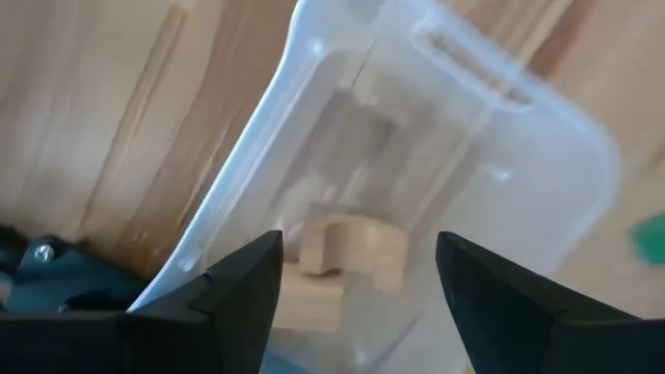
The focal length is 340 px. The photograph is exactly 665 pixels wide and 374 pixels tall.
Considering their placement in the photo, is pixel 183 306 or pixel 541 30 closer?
pixel 183 306

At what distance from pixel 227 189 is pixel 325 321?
100 millimetres

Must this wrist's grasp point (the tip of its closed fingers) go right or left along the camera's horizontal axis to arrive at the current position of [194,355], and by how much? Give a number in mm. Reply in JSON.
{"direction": "left", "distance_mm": 32}

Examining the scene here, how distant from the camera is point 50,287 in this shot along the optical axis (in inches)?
7.71

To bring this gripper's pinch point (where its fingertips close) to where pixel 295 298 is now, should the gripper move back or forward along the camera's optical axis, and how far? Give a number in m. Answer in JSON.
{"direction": "forward", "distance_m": 0.084}

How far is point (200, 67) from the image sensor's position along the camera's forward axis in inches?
7.53

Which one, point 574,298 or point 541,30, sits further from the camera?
point 541,30

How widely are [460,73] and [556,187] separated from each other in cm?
9.7

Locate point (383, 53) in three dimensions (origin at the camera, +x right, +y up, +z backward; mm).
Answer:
(28, 78, -191)

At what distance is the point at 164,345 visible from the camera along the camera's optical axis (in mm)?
44

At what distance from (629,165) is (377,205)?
161 mm

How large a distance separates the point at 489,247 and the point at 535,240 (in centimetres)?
3.1

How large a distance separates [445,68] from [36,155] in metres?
0.249

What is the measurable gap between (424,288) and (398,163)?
0.292ft

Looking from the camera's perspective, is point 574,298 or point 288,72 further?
point 288,72

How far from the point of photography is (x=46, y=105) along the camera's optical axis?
195 millimetres

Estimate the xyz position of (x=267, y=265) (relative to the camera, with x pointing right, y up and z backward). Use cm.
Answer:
(-1.7, -1.9, -8.6)

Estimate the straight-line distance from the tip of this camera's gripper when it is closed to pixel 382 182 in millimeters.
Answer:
105

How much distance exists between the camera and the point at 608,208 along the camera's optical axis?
0.218 m

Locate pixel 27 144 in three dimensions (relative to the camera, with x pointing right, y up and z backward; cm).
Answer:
(-18.5, 2.7, -20.0)

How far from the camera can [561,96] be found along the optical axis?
7.84 inches

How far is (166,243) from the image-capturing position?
21.9 cm

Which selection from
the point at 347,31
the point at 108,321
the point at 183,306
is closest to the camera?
the point at 108,321

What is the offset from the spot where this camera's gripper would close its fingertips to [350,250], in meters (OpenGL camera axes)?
(0.000, -0.020, -0.107)

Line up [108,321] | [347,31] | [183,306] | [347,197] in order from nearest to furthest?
[108,321] < [183,306] < [347,31] < [347,197]

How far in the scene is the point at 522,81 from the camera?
197 millimetres

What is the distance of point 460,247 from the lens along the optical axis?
0.301ft
